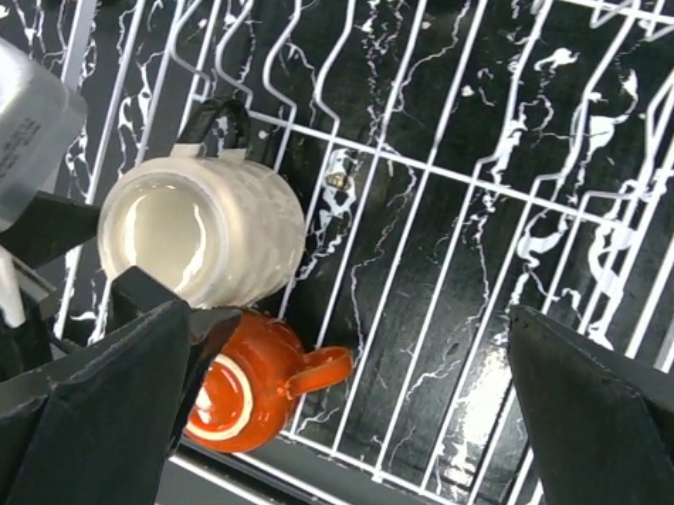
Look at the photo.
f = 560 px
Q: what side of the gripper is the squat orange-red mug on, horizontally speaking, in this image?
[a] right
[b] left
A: b
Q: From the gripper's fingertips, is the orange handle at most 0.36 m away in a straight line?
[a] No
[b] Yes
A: b
